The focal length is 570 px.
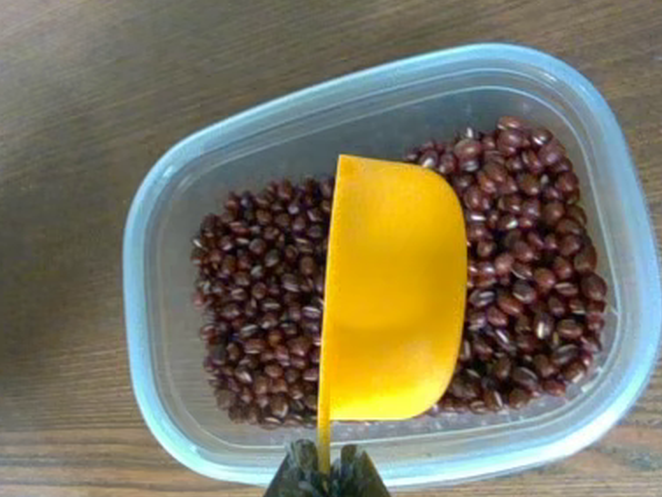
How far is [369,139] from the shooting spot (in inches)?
7.62

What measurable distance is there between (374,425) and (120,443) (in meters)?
0.152

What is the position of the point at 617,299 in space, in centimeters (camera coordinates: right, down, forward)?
(7.4, 1.3, 14.5)

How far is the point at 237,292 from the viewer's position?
208 millimetres

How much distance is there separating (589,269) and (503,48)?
0.067 metres

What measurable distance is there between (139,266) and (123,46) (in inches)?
6.92

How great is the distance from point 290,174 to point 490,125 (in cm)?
7.2

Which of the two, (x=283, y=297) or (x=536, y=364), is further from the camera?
(x=283, y=297)

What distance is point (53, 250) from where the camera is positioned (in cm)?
31.3

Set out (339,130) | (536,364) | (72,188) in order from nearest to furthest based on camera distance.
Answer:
(536,364), (339,130), (72,188)

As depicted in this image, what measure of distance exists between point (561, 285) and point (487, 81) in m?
0.064

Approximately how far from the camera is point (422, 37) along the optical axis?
0.819 feet

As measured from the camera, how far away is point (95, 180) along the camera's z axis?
1.017 feet

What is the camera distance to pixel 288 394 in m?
0.199

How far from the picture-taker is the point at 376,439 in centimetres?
17.7

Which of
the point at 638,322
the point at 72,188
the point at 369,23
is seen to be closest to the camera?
the point at 638,322

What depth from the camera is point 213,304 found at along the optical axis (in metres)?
0.210

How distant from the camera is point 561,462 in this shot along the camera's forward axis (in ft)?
0.664

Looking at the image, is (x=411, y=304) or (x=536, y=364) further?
(x=536, y=364)

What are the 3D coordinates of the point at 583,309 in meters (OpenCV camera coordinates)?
(0.073, 0.018, 0.163)

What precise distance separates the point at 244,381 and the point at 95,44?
229mm

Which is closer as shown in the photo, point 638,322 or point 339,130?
point 638,322

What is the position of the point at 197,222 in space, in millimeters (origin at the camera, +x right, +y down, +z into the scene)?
(-49, -10, 213)
